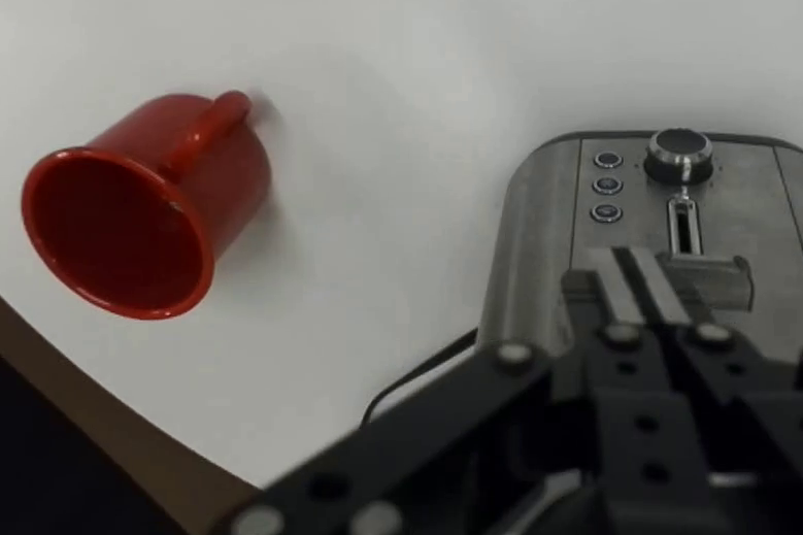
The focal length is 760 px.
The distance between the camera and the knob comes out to 302 millimetres.
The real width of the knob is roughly 25 millimetres.
